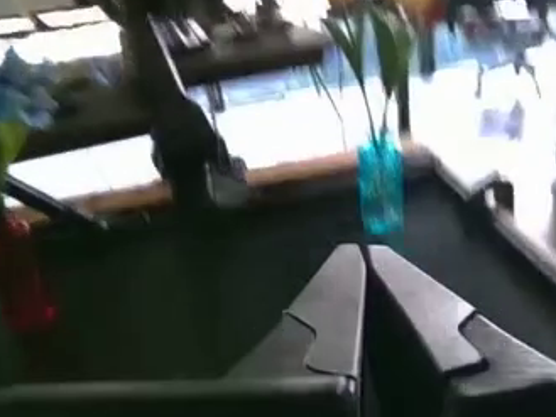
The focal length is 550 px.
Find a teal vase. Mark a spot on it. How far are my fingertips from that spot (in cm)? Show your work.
Where the fingertips would meet: pixel (372, 268), depth ≈ 10.9 cm
Teal vase: pixel (379, 154), depth ≈ 69.0 cm
Ahead = object depth - fingertip depth = 69.0 - 10.9 = 58.1 cm
Right of the fingertips ≈ 6.5 cm
Down from the fingertips ≈ -4.4 cm
Straight-line distance = √(ahead² + right² + down²) = √(58.1² + 6.5² + (-4.4)²) = 58.6 cm
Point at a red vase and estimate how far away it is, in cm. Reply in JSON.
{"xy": [29, 311], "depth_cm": 60.2}
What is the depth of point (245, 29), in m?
1.23
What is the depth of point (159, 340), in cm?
56.9
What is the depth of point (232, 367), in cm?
52.7
